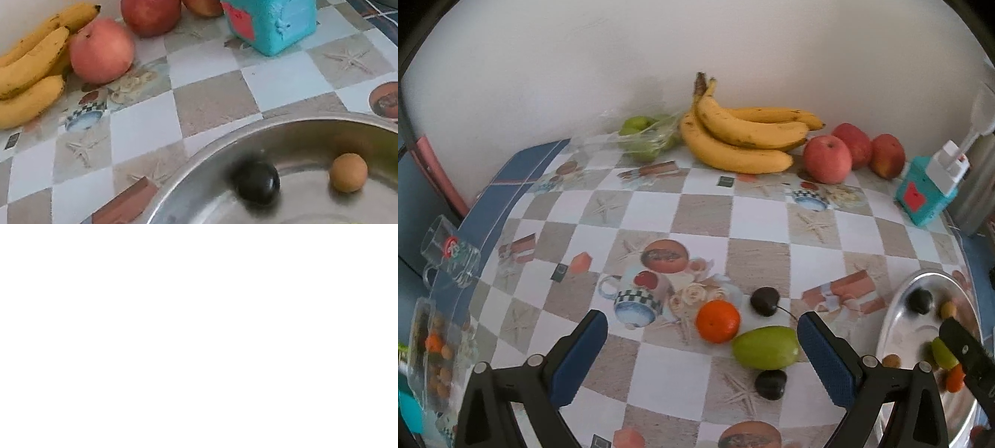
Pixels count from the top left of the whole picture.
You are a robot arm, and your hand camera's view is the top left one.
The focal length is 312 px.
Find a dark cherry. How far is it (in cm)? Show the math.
Pixel: (256, 183)
Edges: (233, 183), (279, 183)
Size in the image = 279 - 233 = 46 px
True size ~ 3.1 cm
Distance from the camera = focal length * true size / size in the image = 312 * 3.1 / 46 = 21.0 cm
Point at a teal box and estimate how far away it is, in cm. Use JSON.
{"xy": [280, 10], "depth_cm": 24.3}
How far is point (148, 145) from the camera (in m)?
0.259
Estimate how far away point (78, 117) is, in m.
0.303
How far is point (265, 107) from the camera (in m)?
0.252
